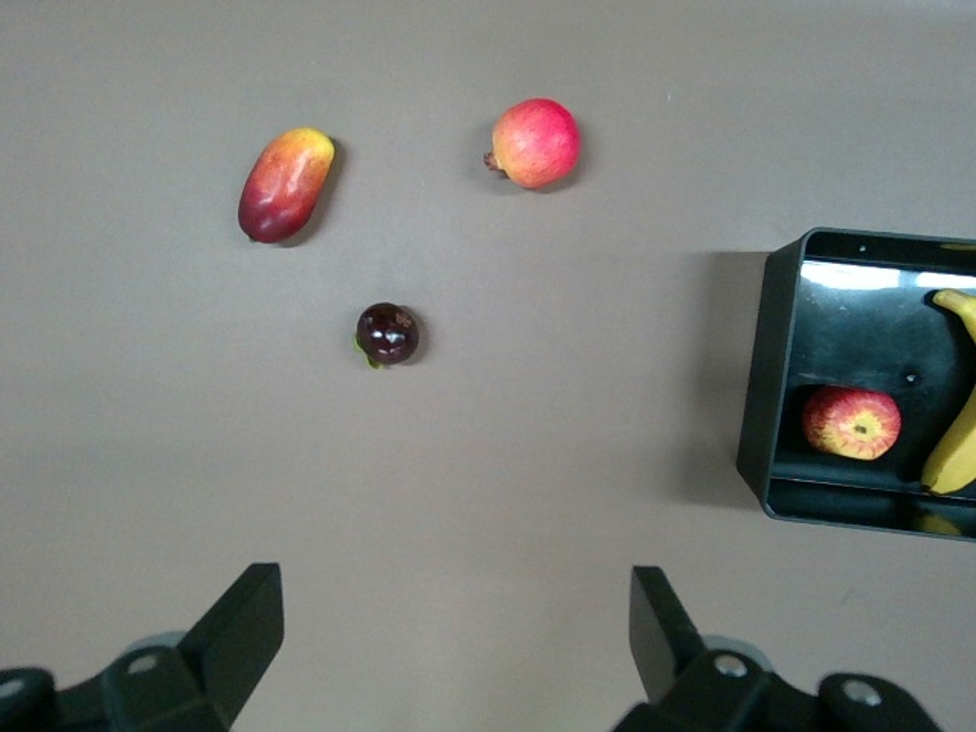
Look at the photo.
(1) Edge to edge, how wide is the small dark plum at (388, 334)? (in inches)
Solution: 2.4 in
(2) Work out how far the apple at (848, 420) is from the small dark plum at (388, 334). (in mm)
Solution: 419 mm
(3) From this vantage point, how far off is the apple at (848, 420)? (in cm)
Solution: 51.3 cm
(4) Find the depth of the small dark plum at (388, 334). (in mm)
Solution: 557 mm
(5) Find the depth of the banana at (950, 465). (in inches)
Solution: 21.1 in
